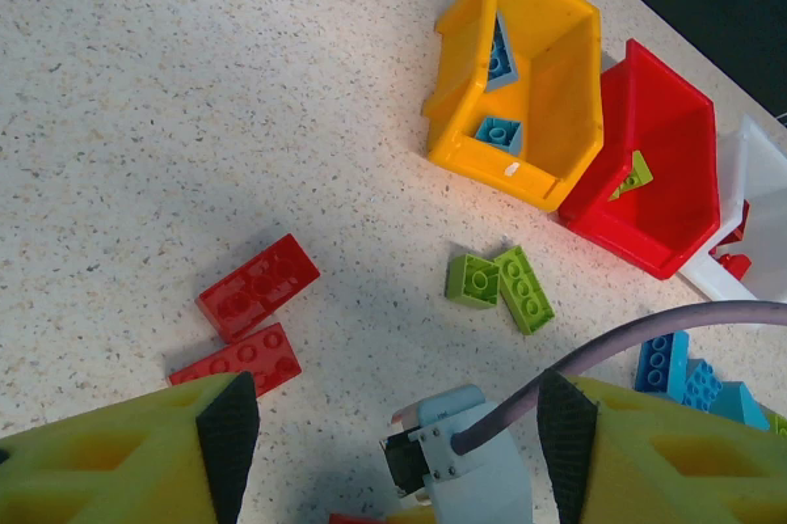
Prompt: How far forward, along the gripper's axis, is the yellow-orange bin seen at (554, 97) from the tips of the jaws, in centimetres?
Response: 37.6

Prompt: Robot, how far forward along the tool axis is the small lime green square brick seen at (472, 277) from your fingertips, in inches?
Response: 9.3

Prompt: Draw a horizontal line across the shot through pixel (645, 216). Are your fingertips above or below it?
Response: below

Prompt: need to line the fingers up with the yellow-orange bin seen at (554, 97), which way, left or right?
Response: right

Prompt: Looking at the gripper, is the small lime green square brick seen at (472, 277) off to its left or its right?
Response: right

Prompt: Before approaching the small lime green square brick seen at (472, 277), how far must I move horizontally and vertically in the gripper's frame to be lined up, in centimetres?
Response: 5.1 to the right; 13.1 down

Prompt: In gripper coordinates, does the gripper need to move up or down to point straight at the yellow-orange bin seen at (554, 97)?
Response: down

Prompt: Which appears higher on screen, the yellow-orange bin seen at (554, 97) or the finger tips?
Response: the yellow-orange bin seen at (554, 97)

